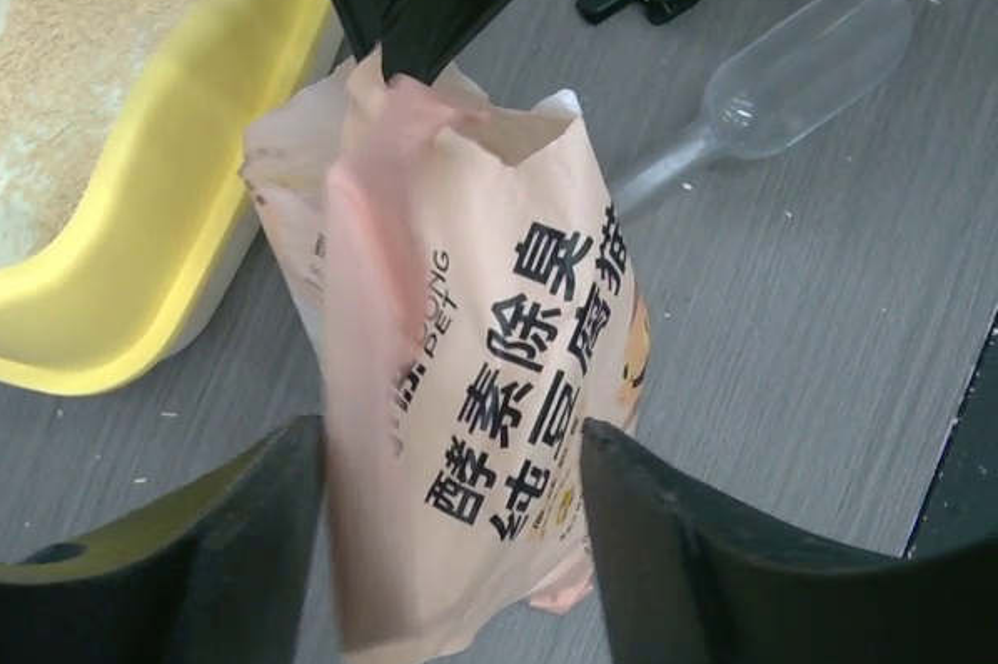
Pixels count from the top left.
For the part of the litter box @ [75, 319] to be kept by the crop, which half of the frame should be trimmed off, right or left? Answer in JSON. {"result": "right"}
Using clock directions with 12 straight ahead, is the litter box @ [75, 319] nearer 9 o'clock or 3 o'clock for someone in front of the camera facing it? Answer in JSON. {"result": "3 o'clock"}
